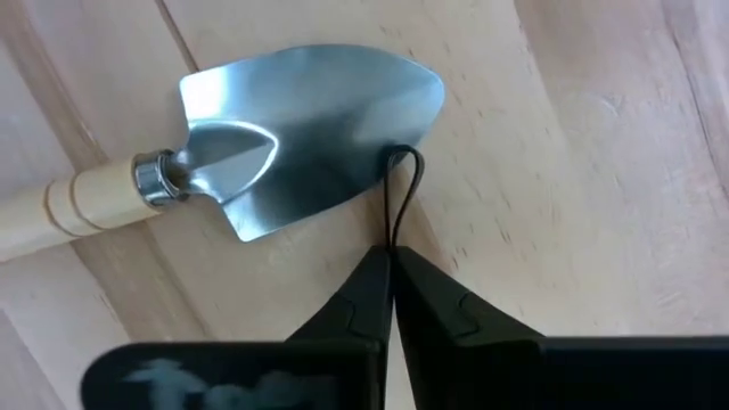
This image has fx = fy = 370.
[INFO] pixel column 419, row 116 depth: 99 mm
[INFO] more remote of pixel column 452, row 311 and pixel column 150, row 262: Pixel column 150, row 262
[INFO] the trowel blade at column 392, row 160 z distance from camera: 101 mm
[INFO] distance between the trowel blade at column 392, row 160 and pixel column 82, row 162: 86 mm
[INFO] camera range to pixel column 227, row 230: 106 mm
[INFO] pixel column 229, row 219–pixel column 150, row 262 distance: 30 mm
